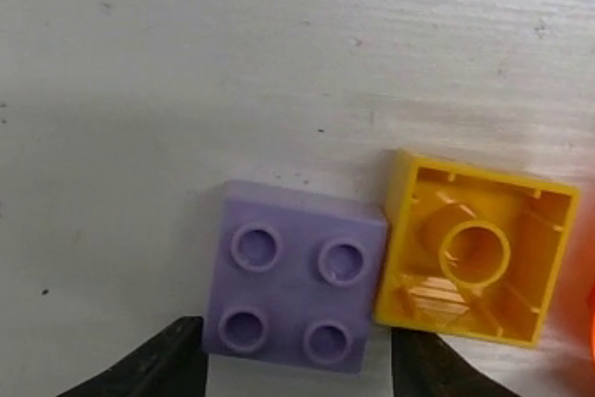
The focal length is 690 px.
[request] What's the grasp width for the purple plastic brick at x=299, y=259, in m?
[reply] 0.031 meters
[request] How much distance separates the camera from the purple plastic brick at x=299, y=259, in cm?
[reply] 13.1 centimeters
